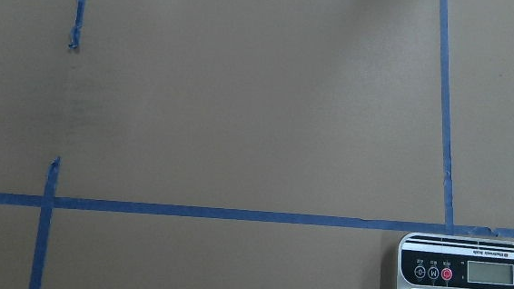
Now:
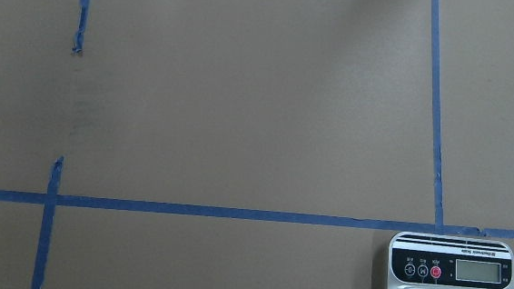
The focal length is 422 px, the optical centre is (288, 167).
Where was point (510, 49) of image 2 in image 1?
out of view
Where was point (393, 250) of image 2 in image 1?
[403, 251]
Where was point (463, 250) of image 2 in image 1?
[475, 251]
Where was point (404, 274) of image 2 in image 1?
[414, 276]
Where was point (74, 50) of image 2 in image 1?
[71, 46]
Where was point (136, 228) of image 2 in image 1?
[136, 231]
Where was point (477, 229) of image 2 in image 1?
[488, 229]
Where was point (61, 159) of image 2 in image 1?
[58, 160]
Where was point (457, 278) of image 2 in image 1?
[468, 280]
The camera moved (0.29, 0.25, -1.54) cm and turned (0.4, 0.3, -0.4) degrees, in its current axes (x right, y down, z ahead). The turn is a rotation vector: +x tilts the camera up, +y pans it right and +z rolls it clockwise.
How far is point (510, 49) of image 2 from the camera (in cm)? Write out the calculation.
Match in image 1: out of view, so can't triangulate
Estimated depth: about 53.2 cm
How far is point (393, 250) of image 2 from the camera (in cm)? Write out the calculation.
Match in image 1: (403, 251)
Lens distortion: small
Without the rotation = (403, 251) rotated by (-0.4, -0.3, 0.4) degrees = (400, 255)
Parallax in x = 400 - 393 = 7 px, too small to triangulate
Estimated depth: about 43.4 cm
